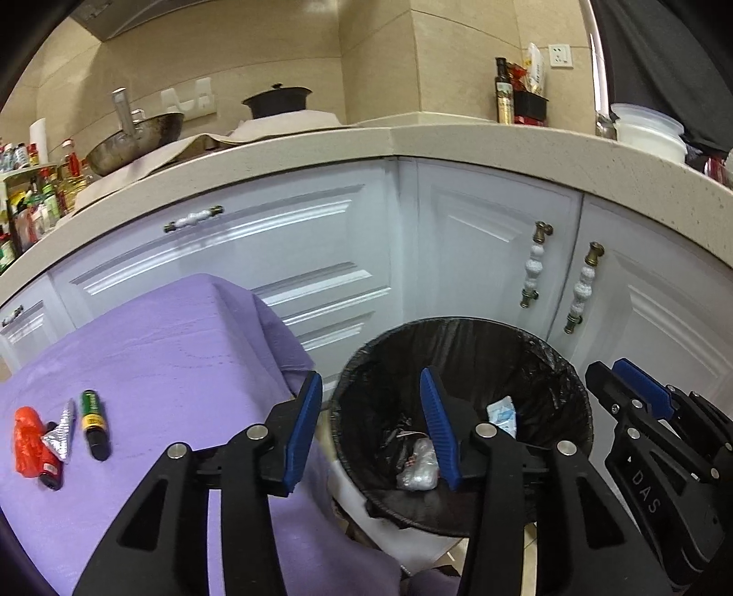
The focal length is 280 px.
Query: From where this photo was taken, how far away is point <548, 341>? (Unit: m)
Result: 0.337 m.
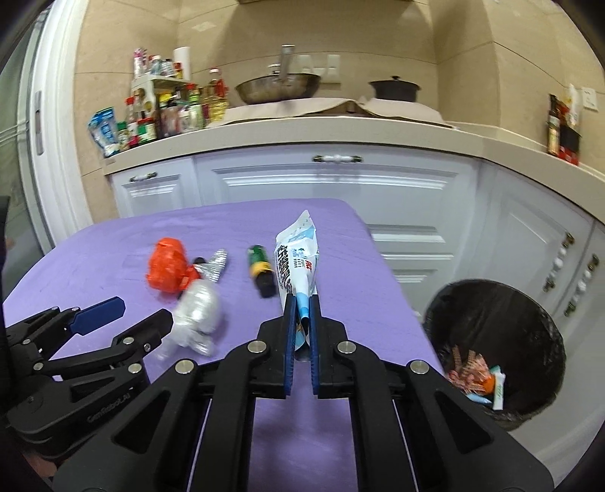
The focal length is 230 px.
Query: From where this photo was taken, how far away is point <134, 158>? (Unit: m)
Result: 0.567 m.
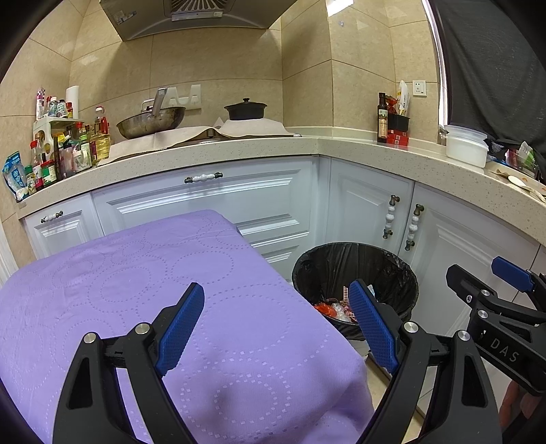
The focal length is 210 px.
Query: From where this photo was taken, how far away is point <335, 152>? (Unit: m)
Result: 0.628 m.
